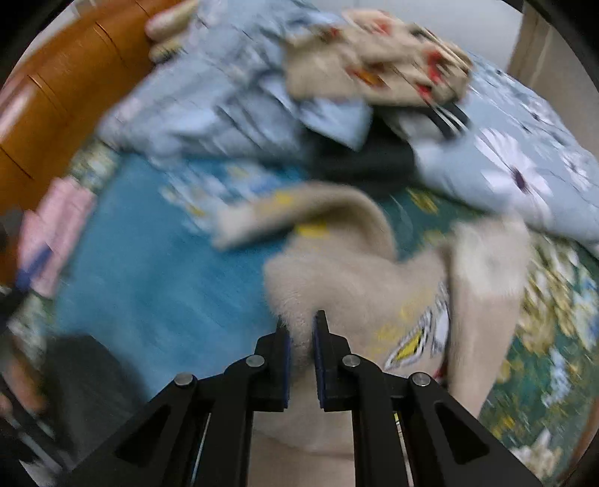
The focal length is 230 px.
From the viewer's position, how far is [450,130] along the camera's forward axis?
23.6 centimetres

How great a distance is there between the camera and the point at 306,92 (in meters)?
0.227

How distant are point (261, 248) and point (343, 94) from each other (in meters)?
0.219

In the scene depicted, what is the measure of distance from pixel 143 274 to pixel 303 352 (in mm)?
303

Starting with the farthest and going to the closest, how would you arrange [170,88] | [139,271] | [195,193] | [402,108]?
[170,88] > [195,193] > [139,271] > [402,108]

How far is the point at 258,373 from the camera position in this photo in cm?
7.3

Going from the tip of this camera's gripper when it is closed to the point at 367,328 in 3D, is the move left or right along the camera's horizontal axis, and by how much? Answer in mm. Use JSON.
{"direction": "right", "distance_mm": 44}

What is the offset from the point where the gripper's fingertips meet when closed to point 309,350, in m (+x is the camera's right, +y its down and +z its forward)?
(0.004, 0.009, -0.023)

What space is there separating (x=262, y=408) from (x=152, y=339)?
0.269m

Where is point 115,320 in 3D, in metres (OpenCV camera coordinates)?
(-0.288, 0.099, 0.266)

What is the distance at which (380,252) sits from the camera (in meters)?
0.209

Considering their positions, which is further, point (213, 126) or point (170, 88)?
point (170, 88)

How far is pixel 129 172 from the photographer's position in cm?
38.8

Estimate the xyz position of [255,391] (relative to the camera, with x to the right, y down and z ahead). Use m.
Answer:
(-0.015, 0.046, 0.068)

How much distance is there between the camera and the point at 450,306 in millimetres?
171

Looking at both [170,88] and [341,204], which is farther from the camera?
[170,88]

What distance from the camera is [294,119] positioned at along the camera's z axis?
0.817ft

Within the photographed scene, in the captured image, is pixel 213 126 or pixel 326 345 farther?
pixel 213 126

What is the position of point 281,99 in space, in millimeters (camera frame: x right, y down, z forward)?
(-21, -196, 235)

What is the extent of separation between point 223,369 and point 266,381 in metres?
0.194

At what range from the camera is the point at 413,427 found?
0.052 m

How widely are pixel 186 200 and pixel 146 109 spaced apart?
315mm

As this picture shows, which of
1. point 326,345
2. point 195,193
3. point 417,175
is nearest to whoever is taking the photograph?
point 326,345

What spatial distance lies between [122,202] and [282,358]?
0.472 metres

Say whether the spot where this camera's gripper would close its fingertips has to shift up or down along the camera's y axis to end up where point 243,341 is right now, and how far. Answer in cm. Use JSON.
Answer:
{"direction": "down", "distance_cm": 5.8}

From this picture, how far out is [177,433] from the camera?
43 mm

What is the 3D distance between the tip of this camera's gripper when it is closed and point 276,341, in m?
0.038
